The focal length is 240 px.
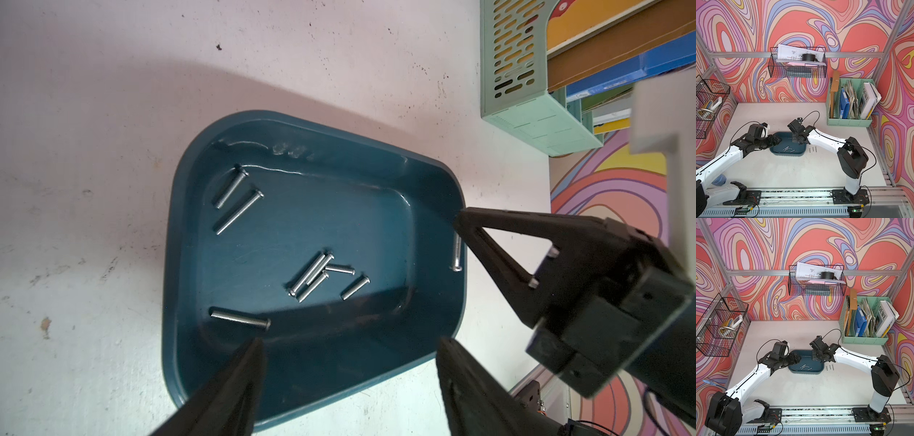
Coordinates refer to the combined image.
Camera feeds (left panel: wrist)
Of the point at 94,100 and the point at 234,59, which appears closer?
the point at 94,100

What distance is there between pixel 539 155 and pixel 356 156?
1.812 feet

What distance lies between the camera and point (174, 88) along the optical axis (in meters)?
0.167

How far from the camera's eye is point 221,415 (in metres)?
0.067

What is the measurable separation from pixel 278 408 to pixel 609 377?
0.169 metres

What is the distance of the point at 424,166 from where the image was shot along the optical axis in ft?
0.728

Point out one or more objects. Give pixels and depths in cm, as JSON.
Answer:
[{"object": "hanging screw", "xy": [456, 251], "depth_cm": 24.6}]

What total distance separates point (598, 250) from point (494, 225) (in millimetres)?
56

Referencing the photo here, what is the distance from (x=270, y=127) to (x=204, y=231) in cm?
8.6

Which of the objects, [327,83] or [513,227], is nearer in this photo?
[513,227]

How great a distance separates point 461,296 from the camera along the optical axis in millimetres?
242

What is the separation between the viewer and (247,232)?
18.9 cm

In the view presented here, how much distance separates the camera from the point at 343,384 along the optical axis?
0.548ft

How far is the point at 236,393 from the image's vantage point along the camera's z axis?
7.5 centimetres

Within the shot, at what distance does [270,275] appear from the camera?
198 millimetres

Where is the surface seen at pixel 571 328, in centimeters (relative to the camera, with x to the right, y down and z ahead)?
(11.3, 5.4, 12.3)

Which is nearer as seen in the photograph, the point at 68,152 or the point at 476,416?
the point at 476,416

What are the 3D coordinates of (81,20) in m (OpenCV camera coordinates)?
(-0.157, -0.106, 0.142)
